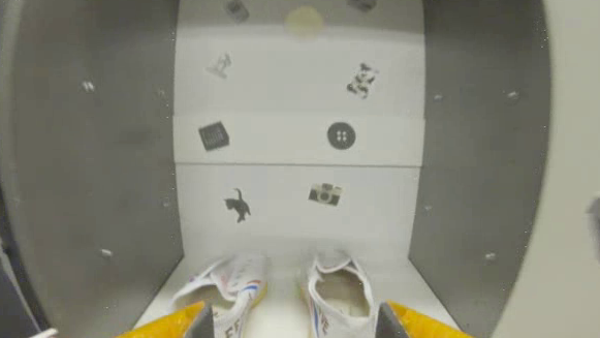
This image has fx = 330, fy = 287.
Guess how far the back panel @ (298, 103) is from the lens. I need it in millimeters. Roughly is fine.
445
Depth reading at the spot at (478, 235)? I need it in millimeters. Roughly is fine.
284
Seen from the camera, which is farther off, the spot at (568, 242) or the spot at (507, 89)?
spot at (507, 89)
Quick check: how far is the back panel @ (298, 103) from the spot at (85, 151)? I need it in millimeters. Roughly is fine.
287
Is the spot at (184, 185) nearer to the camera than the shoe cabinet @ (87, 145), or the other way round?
shoe cabinet @ (87, 145)
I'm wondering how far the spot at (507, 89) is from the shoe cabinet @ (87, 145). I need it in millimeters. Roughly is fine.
358
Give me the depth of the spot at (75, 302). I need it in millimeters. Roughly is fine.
205
